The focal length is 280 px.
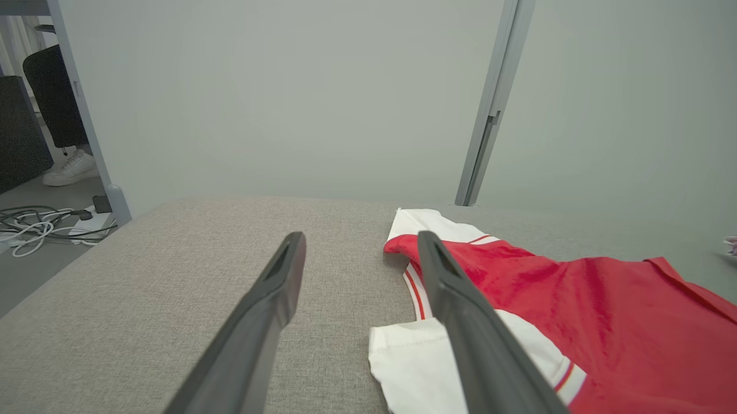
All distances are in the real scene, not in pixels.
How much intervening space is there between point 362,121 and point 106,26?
0.612m

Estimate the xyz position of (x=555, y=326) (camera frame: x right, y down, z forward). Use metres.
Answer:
(0.168, 0.096, 0.250)

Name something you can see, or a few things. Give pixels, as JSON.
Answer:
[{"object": "floor", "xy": [37, 275]}]

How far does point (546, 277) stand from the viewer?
11.93 inches

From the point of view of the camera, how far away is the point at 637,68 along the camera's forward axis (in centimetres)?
66.1

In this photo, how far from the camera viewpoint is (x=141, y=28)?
594 millimetres

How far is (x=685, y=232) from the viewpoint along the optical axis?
514mm

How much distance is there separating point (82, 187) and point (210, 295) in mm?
1557

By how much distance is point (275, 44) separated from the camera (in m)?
0.626

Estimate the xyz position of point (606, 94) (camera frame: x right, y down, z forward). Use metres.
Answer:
(0.604, -0.324, 0.692)

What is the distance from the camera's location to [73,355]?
20.4cm

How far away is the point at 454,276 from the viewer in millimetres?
82

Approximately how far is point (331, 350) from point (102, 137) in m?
0.892

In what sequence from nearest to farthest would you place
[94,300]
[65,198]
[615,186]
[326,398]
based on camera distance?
[326,398] < [94,300] < [615,186] < [65,198]

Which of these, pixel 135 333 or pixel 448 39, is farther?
pixel 448 39

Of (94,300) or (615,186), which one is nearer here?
(94,300)

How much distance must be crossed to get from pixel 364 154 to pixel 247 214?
413mm

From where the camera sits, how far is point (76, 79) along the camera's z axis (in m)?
0.626
